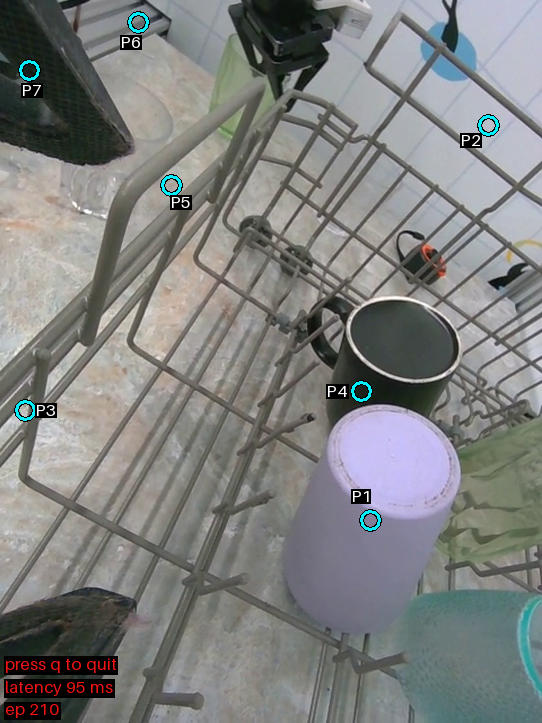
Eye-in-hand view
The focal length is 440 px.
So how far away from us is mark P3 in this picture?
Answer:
I'd say 10.9 inches.
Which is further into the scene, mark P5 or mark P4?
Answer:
The farther one is mark P5.
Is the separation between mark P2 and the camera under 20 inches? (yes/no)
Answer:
No
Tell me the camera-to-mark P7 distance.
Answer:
It's roughly 2.7 inches from the lens.
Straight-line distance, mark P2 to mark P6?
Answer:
approx 20.4 inches
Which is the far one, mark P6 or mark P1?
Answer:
mark P6
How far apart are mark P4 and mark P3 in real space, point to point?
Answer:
Close to 8.5 inches.
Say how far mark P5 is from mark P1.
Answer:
Just about 15.8 inches.
